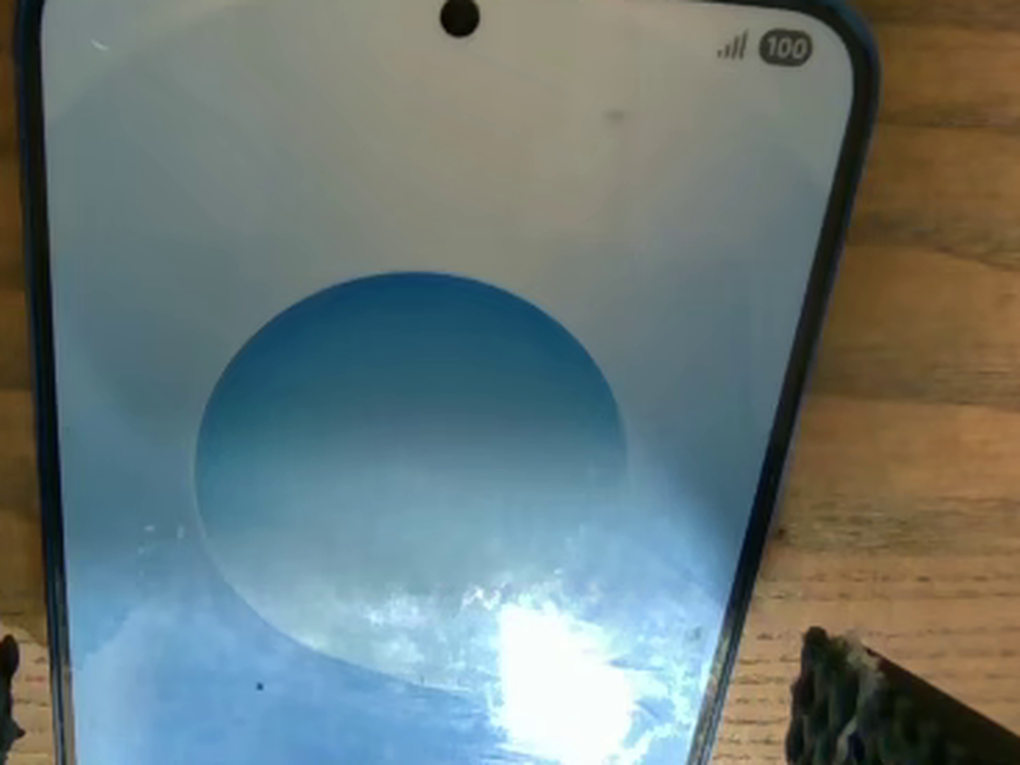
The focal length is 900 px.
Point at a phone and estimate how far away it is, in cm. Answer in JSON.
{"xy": [442, 181], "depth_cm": 8.8}
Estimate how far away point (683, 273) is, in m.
0.093
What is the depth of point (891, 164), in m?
0.092
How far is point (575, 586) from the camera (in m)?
0.104
